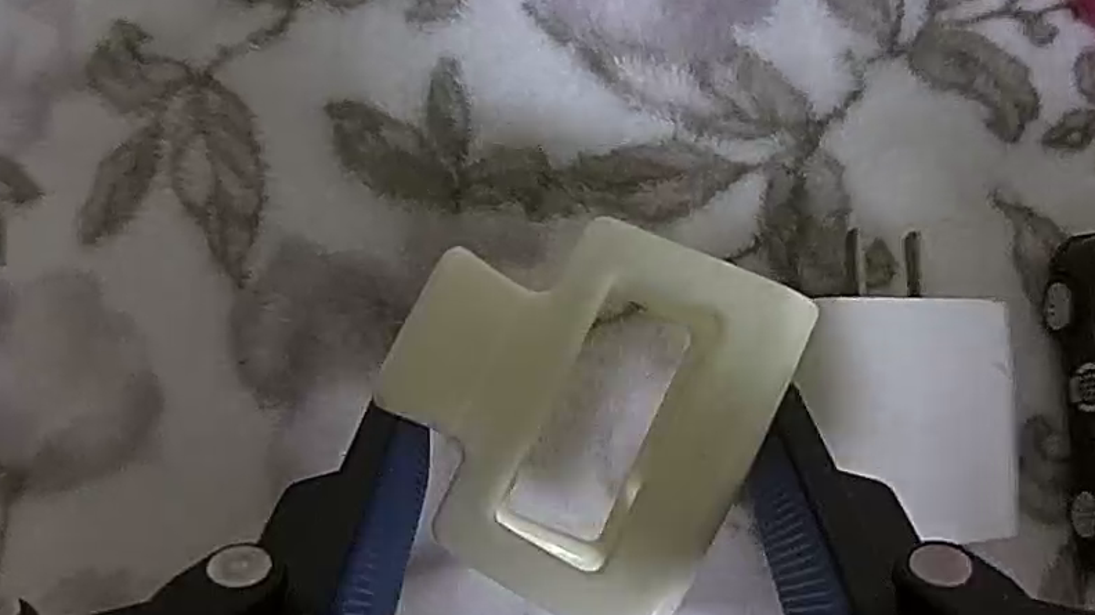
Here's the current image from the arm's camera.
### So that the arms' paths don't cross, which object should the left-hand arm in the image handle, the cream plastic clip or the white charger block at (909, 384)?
the cream plastic clip

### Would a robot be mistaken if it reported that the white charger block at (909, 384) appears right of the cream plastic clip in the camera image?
no

